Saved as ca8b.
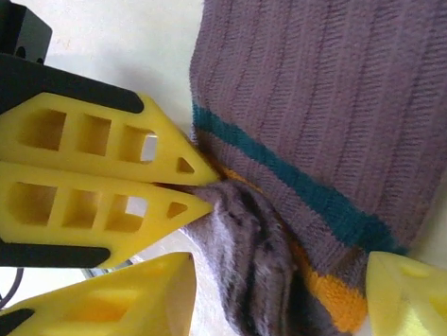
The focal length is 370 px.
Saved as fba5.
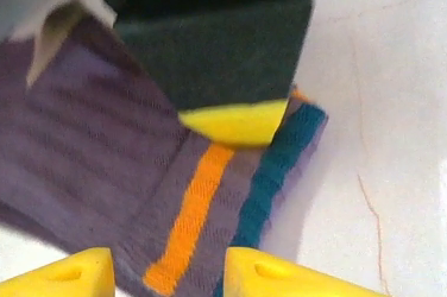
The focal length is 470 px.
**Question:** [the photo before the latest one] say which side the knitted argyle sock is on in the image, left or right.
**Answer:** right

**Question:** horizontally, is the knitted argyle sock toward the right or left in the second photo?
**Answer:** left

